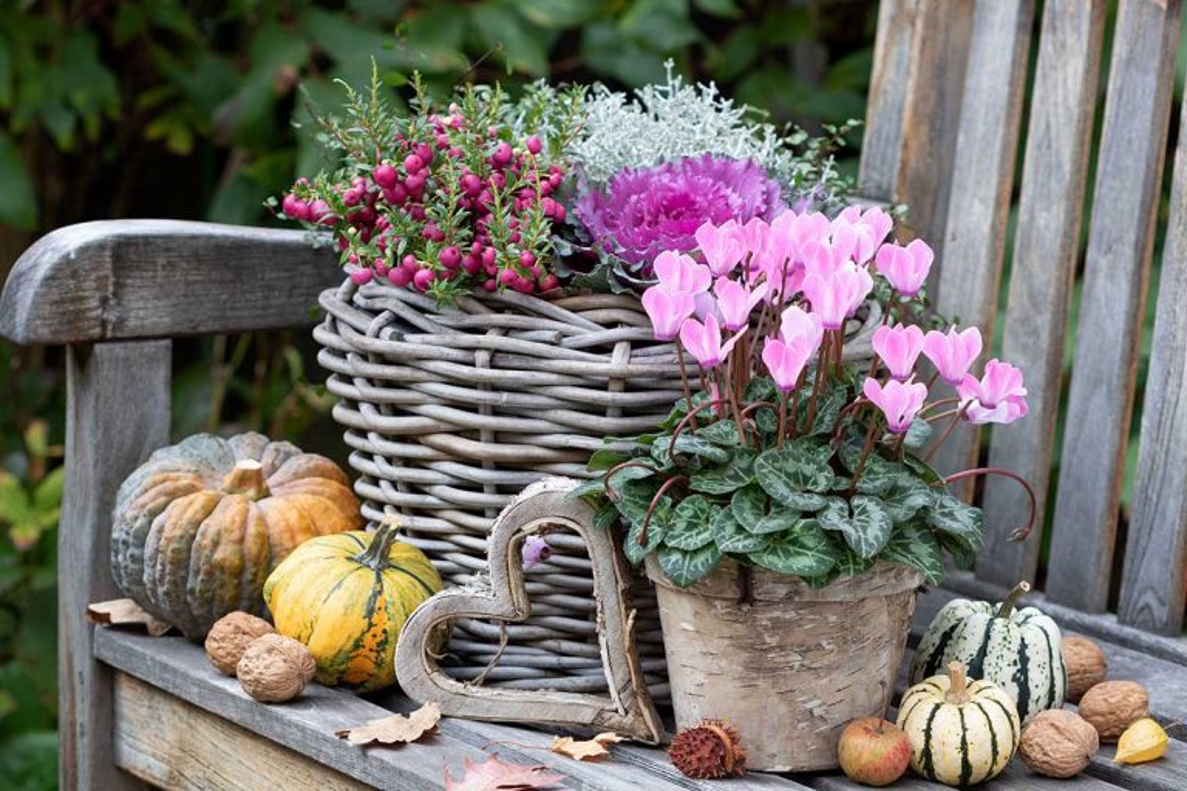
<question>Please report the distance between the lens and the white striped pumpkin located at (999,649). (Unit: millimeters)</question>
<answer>1265 mm</answer>
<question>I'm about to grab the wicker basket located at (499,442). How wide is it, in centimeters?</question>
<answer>30.1 cm</answer>
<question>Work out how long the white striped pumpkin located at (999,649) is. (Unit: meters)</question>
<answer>0.079 m</answer>
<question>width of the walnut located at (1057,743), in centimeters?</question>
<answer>3.5 cm</answer>
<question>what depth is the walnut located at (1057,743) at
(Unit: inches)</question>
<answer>47.8 in</answer>
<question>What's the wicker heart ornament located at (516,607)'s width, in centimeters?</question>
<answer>13.4 cm</answer>
